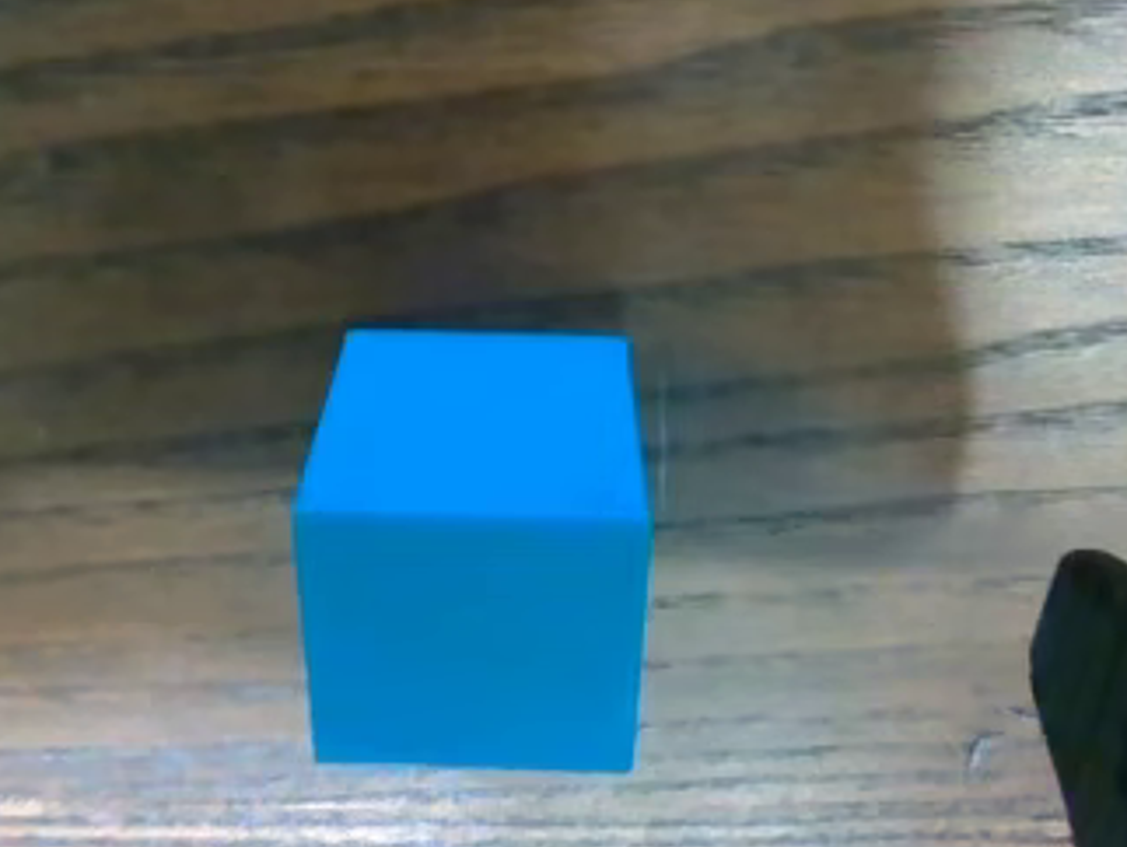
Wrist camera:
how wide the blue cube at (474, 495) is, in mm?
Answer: approximately 25 millimeters
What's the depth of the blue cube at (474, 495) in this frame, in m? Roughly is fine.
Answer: approximately 0.08 meters
